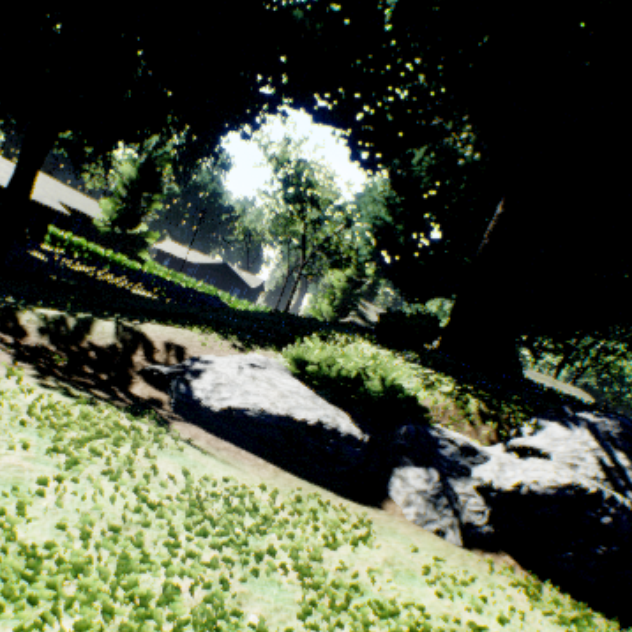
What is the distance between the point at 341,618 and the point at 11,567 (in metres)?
3.01

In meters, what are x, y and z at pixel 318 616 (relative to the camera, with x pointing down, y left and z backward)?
(2.73, -0.01, -4.93)

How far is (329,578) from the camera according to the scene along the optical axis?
583 cm

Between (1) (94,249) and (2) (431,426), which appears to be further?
(1) (94,249)

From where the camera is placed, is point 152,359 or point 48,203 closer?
point 152,359

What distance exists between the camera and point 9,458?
5146 millimetres

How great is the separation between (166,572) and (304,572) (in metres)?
1.70

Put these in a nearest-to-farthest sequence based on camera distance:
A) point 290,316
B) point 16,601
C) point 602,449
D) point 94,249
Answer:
point 16,601
point 602,449
point 290,316
point 94,249

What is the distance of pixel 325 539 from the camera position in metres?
6.64

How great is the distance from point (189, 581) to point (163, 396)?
228 inches

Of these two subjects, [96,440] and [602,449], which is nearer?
[96,440]

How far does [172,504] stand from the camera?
5.78 m

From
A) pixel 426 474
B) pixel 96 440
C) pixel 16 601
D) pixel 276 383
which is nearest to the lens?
pixel 16 601

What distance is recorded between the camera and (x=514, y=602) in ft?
25.4

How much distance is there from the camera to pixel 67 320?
1111cm

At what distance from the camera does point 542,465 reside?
10739 mm

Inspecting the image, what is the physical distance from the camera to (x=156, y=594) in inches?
157

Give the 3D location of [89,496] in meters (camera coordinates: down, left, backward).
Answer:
(1.78, 2.23, -5.12)

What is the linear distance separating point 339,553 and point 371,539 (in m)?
1.01

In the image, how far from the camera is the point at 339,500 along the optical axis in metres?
8.80

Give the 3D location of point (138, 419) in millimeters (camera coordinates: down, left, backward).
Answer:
(1586, 2709, -8163)

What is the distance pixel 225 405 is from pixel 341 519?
2.98m

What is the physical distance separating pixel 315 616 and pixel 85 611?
2.23m
